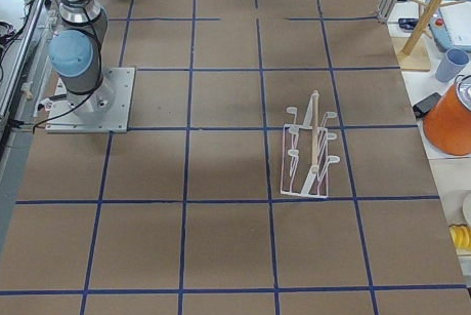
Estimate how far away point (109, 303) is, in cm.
93.1
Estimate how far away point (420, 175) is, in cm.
108.9
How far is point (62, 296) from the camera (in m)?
0.94
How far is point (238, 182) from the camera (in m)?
1.09
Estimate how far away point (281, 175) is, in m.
1.09
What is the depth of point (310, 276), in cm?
95.8
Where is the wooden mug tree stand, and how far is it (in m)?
(415, 54), 1.406 m
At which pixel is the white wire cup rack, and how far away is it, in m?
(305, 160), 1.118 m
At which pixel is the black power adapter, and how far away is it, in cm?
(420, 109), 125.4 cm
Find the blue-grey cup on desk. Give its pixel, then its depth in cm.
(455, 61), 130.1 cm
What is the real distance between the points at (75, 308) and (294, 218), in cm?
60.1
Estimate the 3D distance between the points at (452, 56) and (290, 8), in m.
0.59
